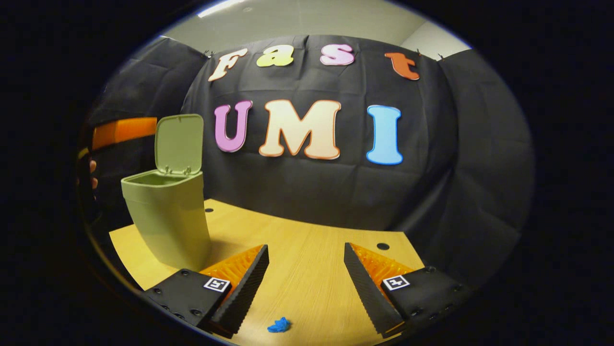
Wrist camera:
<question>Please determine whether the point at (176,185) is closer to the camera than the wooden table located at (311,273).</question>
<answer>yes</answer>
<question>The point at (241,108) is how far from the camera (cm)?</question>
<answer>66.2 centimetres</answer>
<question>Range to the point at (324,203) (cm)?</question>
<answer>65.6 centimetres</answer>
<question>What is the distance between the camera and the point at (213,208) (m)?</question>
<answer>0.679 metres</answer>
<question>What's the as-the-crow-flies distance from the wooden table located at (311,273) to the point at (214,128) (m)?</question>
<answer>0.900 metres</answer>
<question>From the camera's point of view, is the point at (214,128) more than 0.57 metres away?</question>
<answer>yes</answer>
